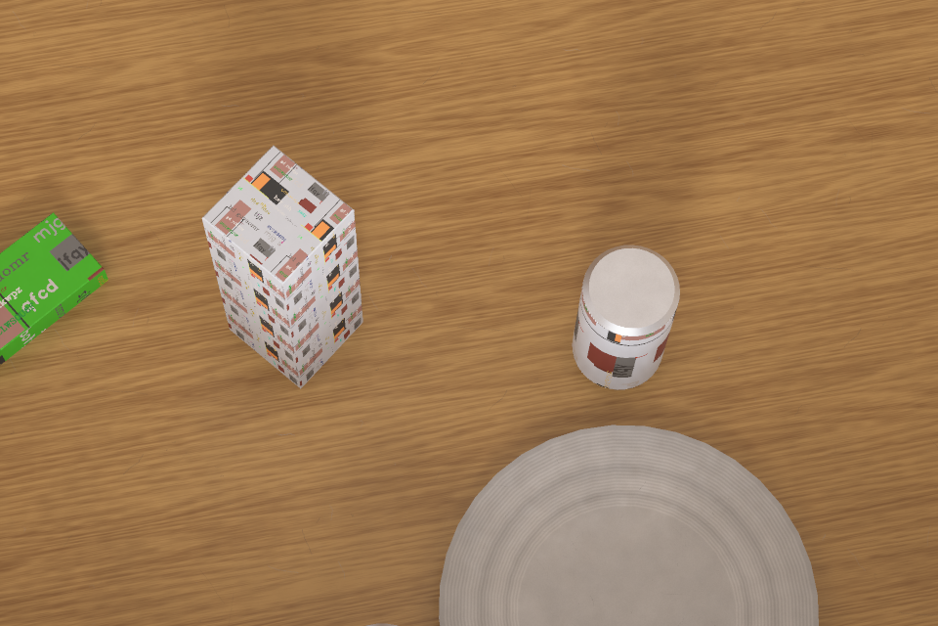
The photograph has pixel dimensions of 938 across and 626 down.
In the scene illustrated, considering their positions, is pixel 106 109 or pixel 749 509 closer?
pixel 749 509

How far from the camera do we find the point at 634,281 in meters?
1.476

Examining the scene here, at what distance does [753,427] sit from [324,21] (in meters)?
0.453

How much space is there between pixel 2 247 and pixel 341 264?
30.1 centimetres

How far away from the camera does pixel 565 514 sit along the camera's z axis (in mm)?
1538

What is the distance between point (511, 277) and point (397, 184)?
112 millimetres

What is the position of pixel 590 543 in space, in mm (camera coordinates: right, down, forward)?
(85, 161, 1533)

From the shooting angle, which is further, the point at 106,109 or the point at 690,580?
the point at 106,109

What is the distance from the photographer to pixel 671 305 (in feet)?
4.825

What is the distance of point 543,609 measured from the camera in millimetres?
1516

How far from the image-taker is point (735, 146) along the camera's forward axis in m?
1.647

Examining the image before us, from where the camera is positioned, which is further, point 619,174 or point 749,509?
point 619,174

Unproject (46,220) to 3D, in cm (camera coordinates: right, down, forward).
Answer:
(-30.8, -6.7, 159.1)

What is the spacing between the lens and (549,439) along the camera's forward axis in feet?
5.063

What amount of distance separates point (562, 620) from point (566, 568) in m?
0.037

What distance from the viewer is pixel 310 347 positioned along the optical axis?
4.996 ft

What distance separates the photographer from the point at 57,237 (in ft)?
5.204
